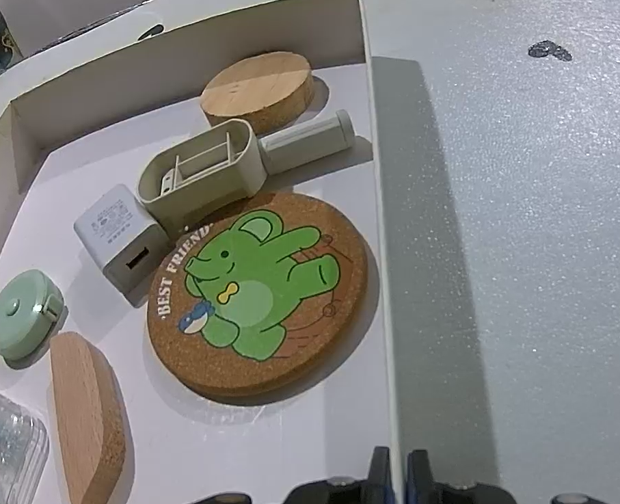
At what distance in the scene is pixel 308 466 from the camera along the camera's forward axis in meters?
0.164

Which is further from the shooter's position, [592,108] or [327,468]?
[592,108]

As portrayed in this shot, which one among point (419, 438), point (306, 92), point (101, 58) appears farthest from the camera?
point (101, 58)

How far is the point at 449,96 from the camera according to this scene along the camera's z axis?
0.265 metres

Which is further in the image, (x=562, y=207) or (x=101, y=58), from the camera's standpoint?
(x=101, y=58)

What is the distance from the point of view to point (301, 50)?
0.307 metres

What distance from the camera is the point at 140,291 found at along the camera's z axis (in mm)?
234

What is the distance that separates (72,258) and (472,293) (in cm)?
21.3

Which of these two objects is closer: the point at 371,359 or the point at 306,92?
the point at 371,359

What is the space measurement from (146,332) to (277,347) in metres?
0.070

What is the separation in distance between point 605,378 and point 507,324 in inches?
1.64

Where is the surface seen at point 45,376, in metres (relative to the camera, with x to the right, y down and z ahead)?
(-0.133, 0.054, 0.222)

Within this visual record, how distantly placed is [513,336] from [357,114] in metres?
0.152

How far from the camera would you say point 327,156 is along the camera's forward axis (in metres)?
0.255

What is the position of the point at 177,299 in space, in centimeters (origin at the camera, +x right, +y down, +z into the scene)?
(-5.7, 1.9, 21.3)

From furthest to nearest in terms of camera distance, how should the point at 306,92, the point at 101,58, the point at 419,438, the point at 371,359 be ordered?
1. the point at 101,58
2. the point at 306,92
3. the point at 371,359
4. the point at 419,438

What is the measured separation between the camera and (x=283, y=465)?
16.7 centimetres

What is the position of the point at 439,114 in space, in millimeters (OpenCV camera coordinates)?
(66, -74, 257)

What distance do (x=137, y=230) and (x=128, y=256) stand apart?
0.012 meters

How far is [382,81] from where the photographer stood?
287 mm

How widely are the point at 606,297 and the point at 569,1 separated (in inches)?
10.43

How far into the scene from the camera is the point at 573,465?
0.139 meters

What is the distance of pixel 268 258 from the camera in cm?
21.2
